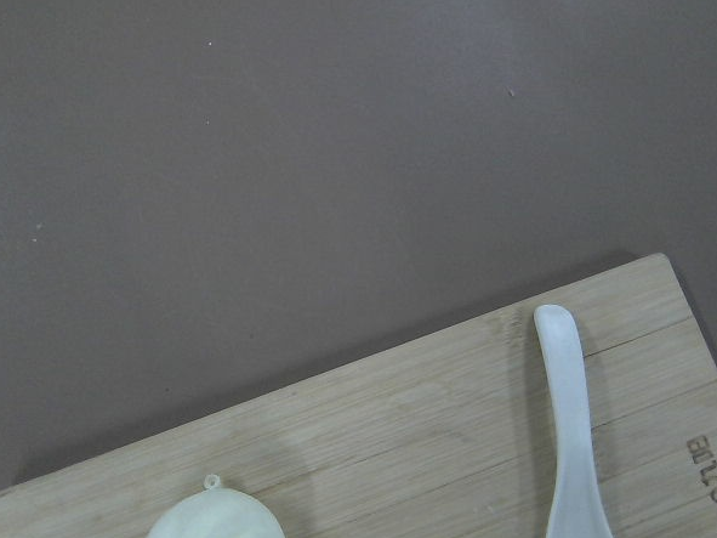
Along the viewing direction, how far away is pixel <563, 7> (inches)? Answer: about 12.2 in
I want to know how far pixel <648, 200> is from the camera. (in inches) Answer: about 11.5 in
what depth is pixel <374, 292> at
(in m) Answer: about 0.281 m
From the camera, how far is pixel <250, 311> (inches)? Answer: about 11.0 in
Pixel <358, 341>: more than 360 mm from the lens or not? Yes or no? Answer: no
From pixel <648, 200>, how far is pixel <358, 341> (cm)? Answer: about 16.7 cm
